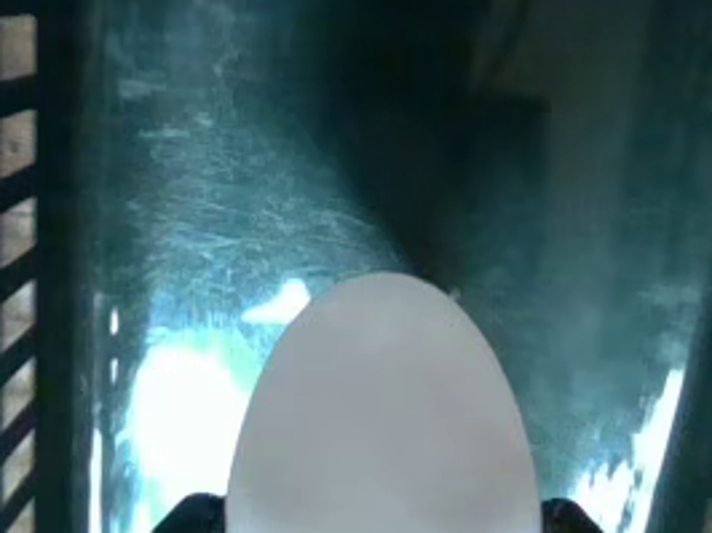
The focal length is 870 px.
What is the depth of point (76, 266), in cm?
13.9
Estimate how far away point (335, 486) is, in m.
0.094
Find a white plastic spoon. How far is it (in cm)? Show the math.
Location: (384, 502)
Edge pixels: (228, 503), (536, 503)
Size in the image = 536 - 228 = 308 px
Physical size ≈ 3.4 cm
Depth = focal length · physical size / size in the image = 870 · 3.4 / 308 = 9.6 cm
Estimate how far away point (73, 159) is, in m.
0.132
